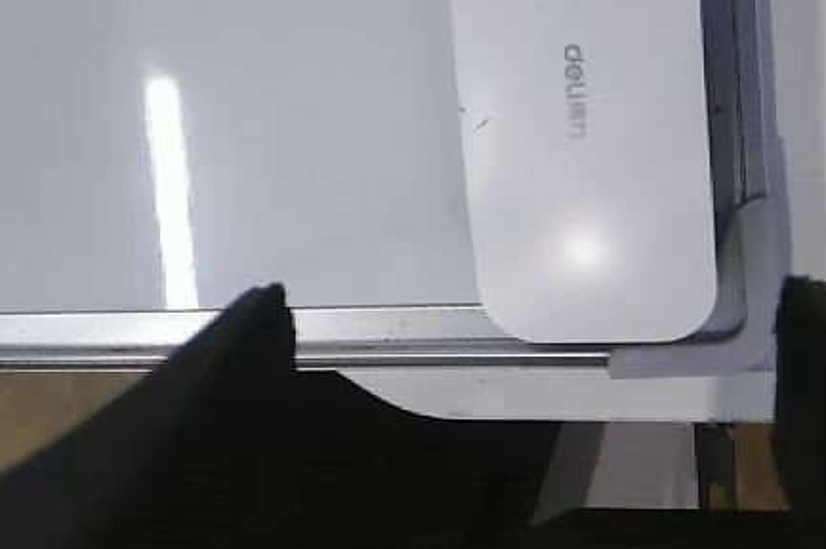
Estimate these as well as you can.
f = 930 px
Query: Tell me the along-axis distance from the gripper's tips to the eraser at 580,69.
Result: approx. 109 millimetres
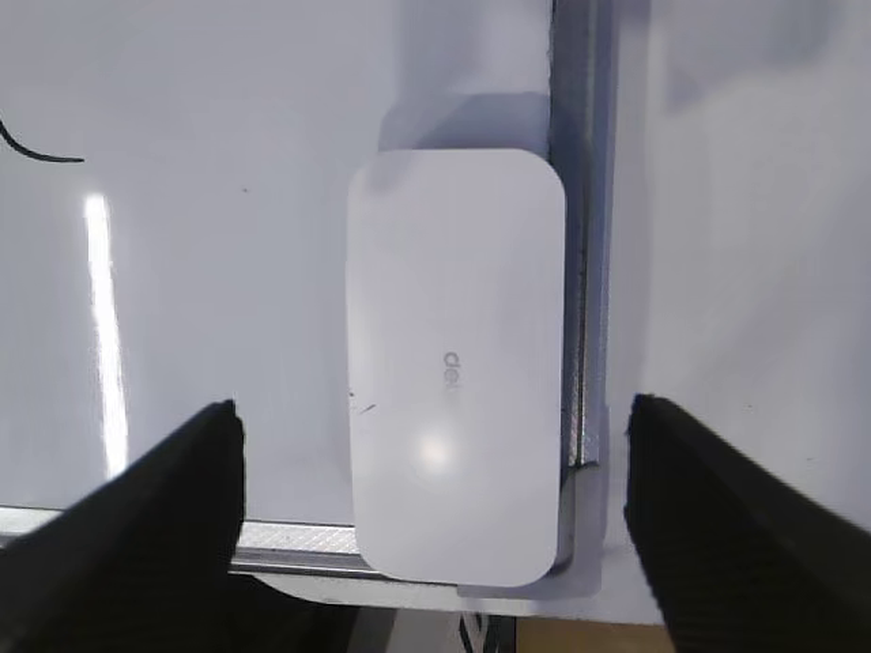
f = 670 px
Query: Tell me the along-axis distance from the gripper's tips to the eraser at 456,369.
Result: approx. 60 millimetres
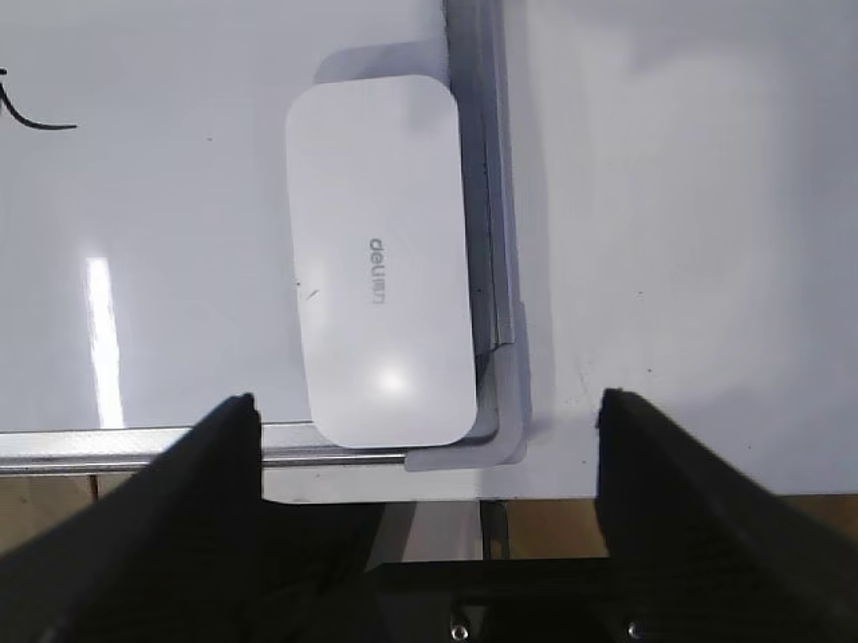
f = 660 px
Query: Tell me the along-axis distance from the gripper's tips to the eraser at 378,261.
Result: approx. 109 millimetres
